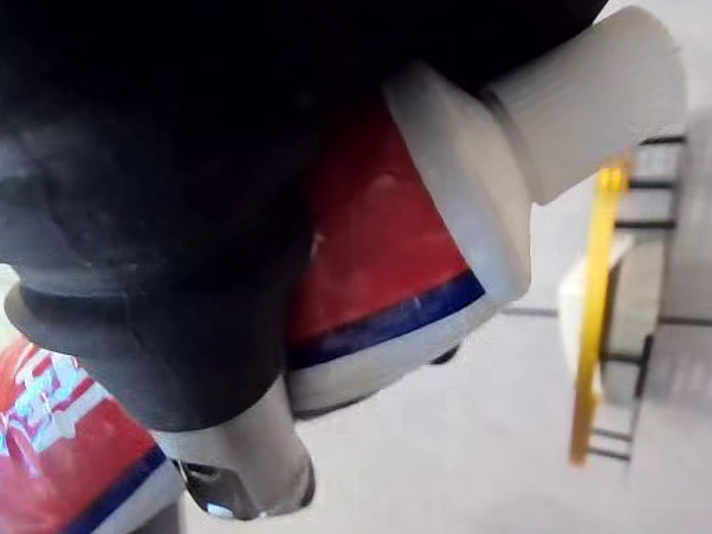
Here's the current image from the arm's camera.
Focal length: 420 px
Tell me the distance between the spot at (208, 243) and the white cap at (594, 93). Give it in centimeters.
It comes to 7.5 centimeters.
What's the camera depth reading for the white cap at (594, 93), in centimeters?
8.2 centimeters or so.
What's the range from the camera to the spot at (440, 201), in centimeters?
7.5 centimeters.
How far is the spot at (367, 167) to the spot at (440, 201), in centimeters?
The distance is about 1.4 centimeters.
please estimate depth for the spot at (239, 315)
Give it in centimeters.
The depth is 6.3 centimeters.
